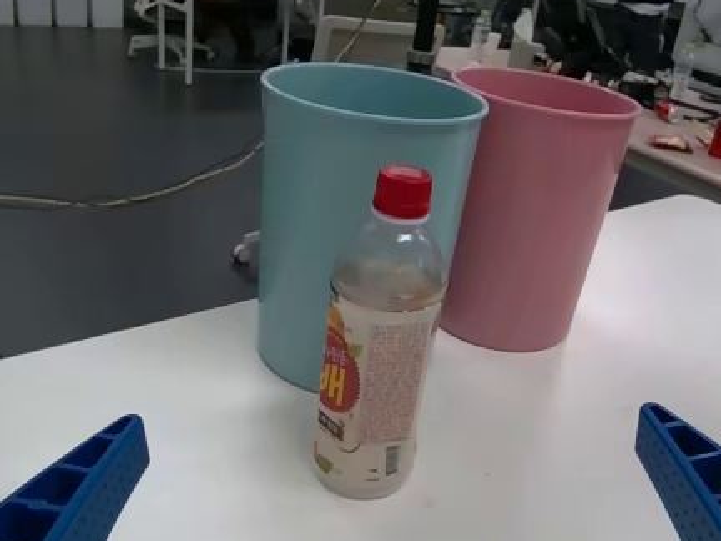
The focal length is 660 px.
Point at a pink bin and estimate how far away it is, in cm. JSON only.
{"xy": [543, 176], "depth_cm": 51.4}
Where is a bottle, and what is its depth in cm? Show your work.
Location: (388, 298)
Endpoints: (327, 321), (429, 340)
Apparent span = sqrt((429 - 327)^2 + (340 - 321)^2) = 104 px
Physical span: about 6.0 cm
Depth = focal length * physical span / apparent span = 660 * 6.0 / 104 = 38.1 cm
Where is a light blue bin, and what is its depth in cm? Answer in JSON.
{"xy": [324, 142], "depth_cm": 41.5}
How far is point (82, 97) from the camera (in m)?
4.25
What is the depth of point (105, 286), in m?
2.25
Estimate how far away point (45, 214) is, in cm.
268.4
